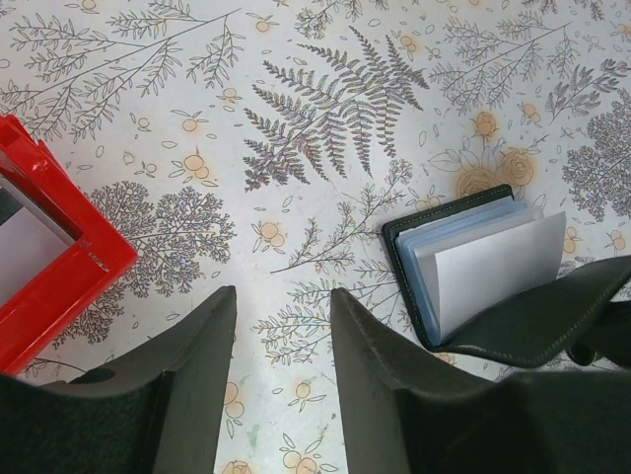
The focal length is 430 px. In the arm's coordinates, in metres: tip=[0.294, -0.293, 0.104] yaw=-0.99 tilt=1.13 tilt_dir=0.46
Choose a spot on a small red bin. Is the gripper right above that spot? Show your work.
Small red bin: at (1, 346)
Going straight down, the gripper lands at: (244, 313)
Gap right in the picture ≈ -0.107 m
Gap up in the picture ≈ -0.018 m
Picture right, in the arm's axes = (cos(yaw), sin(yaw)) = (cos(-0.99), sin(-0.99)) = (0.549, -0.836)
Picture up, in the arm's axes = (-sin(yaw), cos(yaw)) = (0.836, 0.549)
Move = gap right × picture right + gap up × picture up = -0.107 × (0.549, -0.836) + (-0.018) × (0.836, 0.549) = (-0.074, 0.080) m
New position = tip + move = (0.294, -0.293) + (-0.074, 0.080) = (0.220, -0.213) m
Distance to move = √((-0.074)² + 0.080²) = 0.109 m
Lined up (within 0.02 m)? 0.109 ≥ 0.02, so no
